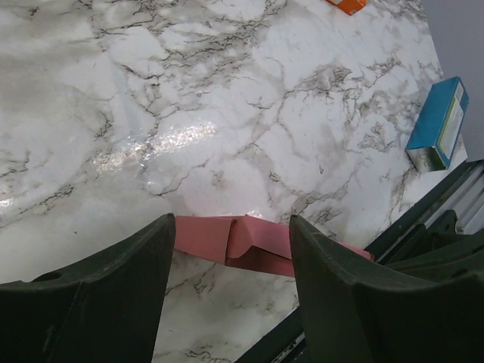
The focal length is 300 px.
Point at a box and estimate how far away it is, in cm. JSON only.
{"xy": [432, 141], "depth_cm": 40.9}
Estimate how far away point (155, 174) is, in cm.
22.0
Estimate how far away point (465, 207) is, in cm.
52.6
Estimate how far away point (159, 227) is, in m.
0.124
